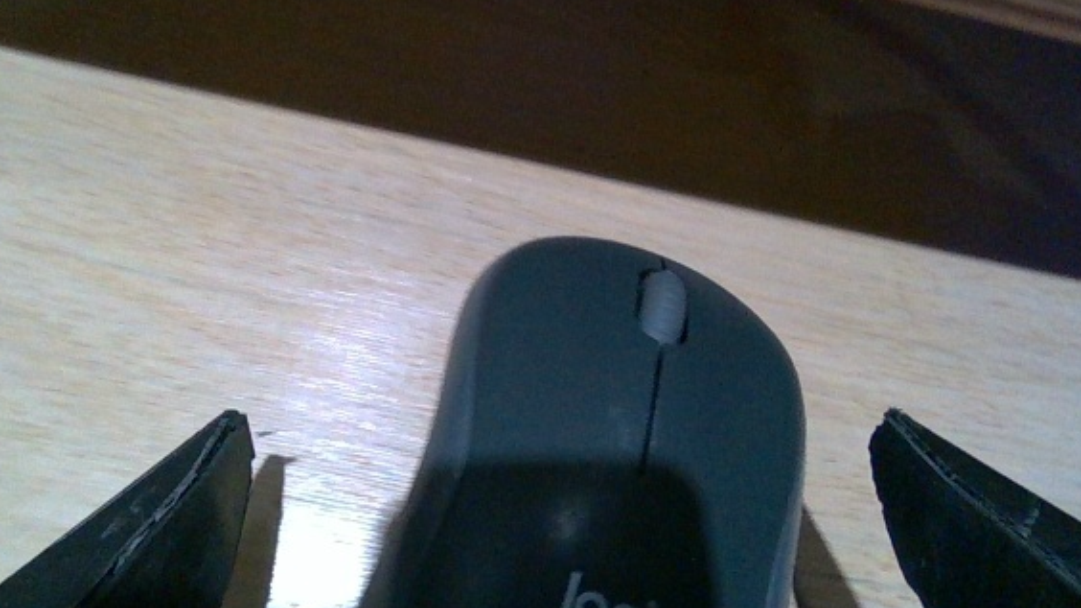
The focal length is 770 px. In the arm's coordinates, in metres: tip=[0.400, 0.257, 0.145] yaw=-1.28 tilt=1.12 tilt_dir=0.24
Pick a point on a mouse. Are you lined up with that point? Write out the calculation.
Mouse: pixel (608, 474)
Where the gripper would land if lowered vertically: (553, 443)
Gap right in the image ≈ 0.006 m
Gap up in the image ≈ -0.005 m
Image right, in the arm's axes = (cos(yaw), sin(yaw)) = (cos(-1.28), sin(-1.28)) = (0.287, -0.958)
Image up, in the arm's axes = (-sin(yaw), cos(yaw)) = (0.958, 0.287)
Move = gap right × image right + gap up × image up = 0.006 × (0.287, -0.958) + (-0.005) × (0.958, 0.287) = (-0.003, -0.007) m
Goal = tip + move = (0.400, 0.257) + (-0.003, -0.007) = (0.397, 0.250) m
Length of the move = √((-0.003)² + (-0.007)²) = 0.008 m
Lined up (within 0.02 m)? 0.008 < 0.02, so yes
